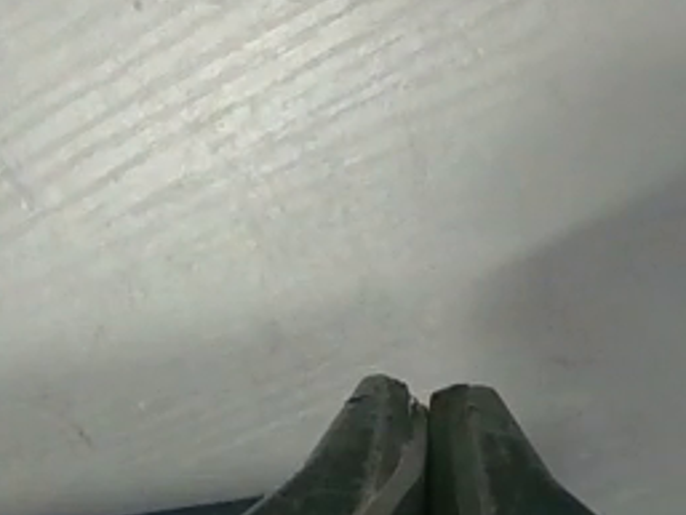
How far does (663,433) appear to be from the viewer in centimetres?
17.7

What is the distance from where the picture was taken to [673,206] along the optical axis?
0.553 feet

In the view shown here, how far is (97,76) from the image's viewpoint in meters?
0.18

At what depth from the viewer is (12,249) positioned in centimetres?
19.3

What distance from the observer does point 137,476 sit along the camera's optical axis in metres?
0.20

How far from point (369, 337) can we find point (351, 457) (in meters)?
0.07

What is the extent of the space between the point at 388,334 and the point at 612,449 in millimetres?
40

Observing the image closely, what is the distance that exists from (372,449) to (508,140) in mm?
71

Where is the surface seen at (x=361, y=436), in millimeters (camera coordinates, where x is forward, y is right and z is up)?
(120, 2, -18)

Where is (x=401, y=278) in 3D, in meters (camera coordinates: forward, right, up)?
(0.180, 0.009, -0.003)

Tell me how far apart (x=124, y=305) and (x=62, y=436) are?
1.04 inches

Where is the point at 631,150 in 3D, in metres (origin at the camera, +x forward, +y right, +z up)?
(0.168, 0.043, 0.016)

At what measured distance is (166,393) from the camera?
0.19 meters

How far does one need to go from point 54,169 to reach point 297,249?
0.134 ft

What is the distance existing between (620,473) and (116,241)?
0.09m

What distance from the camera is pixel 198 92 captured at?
18.0 cm

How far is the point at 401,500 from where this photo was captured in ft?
0.33

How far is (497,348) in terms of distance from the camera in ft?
0.59
